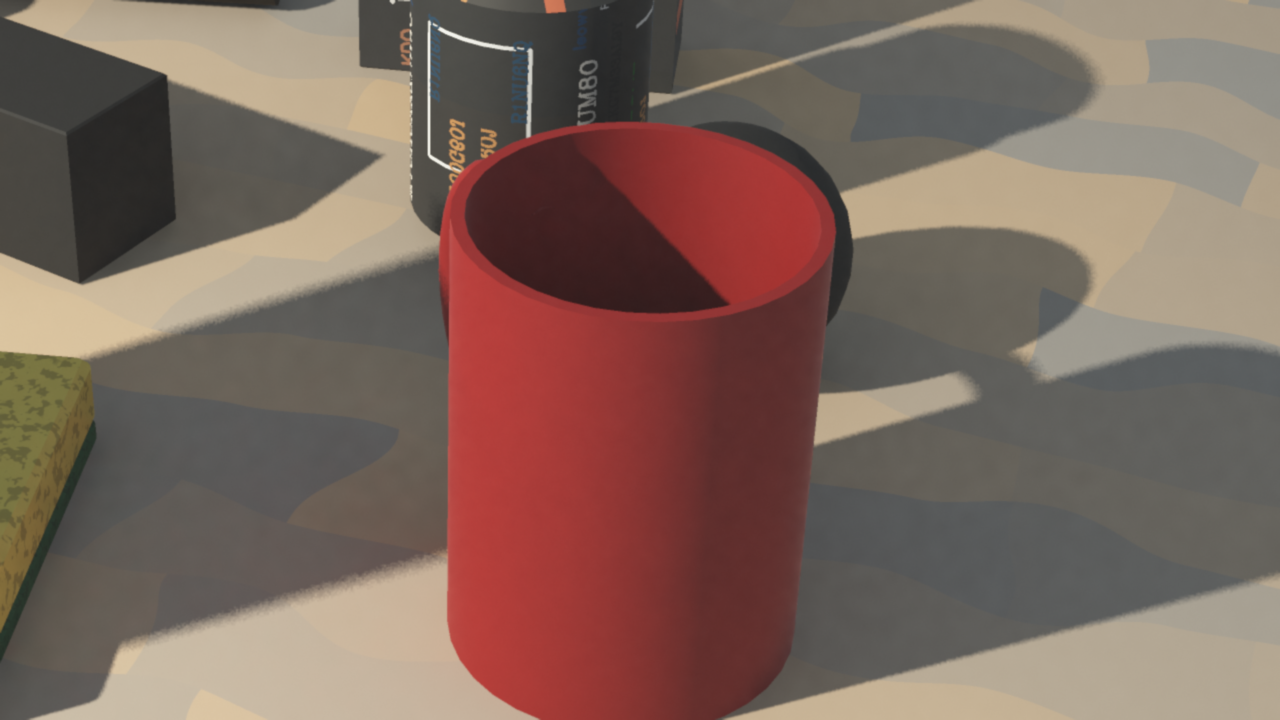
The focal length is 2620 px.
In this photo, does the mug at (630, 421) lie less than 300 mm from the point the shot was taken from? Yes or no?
no
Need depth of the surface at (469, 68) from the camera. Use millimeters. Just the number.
700
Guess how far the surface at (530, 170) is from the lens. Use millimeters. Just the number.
577
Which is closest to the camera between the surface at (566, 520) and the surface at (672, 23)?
surface at (566, 520)
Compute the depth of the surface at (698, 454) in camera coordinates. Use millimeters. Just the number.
538
